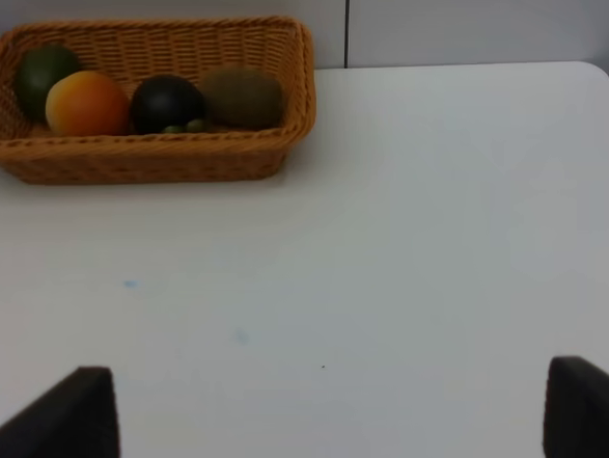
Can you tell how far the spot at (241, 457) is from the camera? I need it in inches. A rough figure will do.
Approximately 15 in

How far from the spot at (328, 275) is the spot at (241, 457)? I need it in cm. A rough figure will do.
Approximately 15 cm

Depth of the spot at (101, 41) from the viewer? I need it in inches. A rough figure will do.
Approximately 24 in

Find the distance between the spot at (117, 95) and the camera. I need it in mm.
Approximately 540 mm

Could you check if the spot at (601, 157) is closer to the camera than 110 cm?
Yes

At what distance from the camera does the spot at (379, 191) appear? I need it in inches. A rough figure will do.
Approximately 21 in

